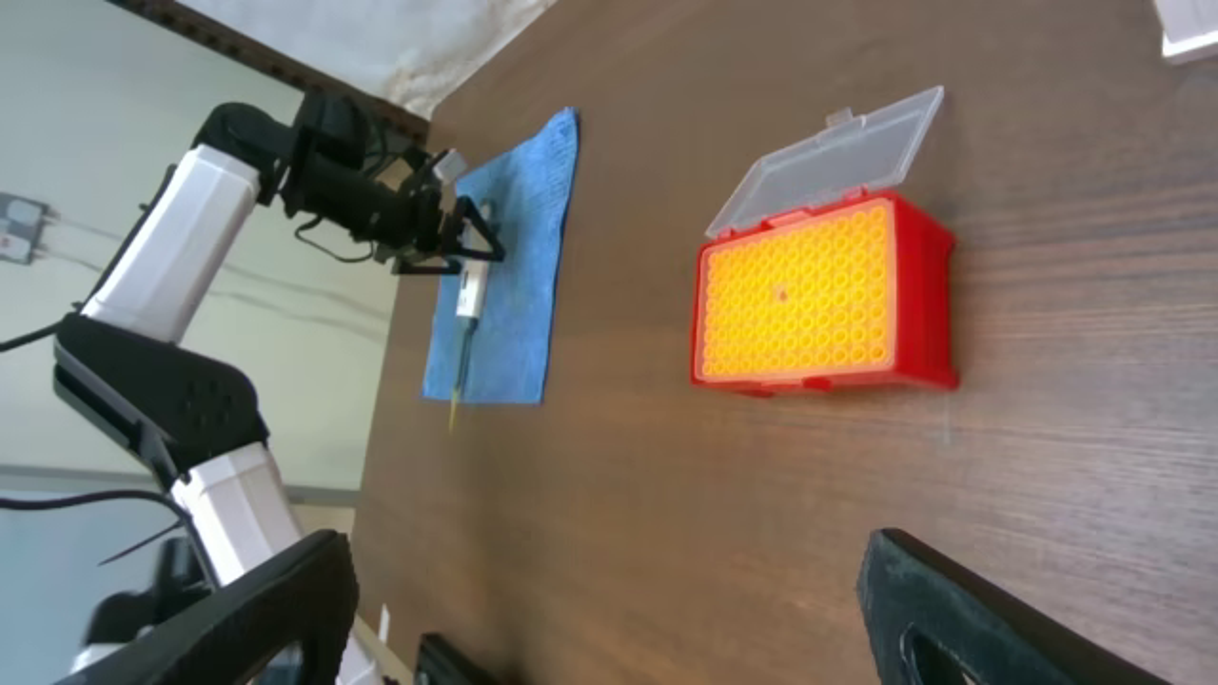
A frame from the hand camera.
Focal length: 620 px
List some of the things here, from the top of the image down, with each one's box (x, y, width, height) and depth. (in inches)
white plastic object: [706, 86, 238, 152], 13.4 in
red pipette tip box: [691, 88, 268, 308], 12.0 in
blue cloth: [422, 108, 157, 295], 27.3 in

